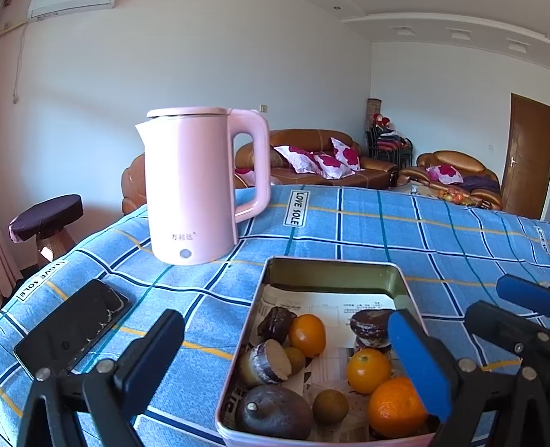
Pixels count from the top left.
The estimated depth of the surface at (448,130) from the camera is 128.8 inches.
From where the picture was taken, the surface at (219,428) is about 4.2 inches away.
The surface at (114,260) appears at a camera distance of 12.4 inches.
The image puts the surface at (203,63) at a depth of 79.8 inches.
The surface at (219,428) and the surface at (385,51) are 206.7 inches apart.
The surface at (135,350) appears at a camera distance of 2.8 inches.
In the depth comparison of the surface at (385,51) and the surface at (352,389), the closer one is the surface at (352,389).
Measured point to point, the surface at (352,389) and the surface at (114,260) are 13.4 inches apart.
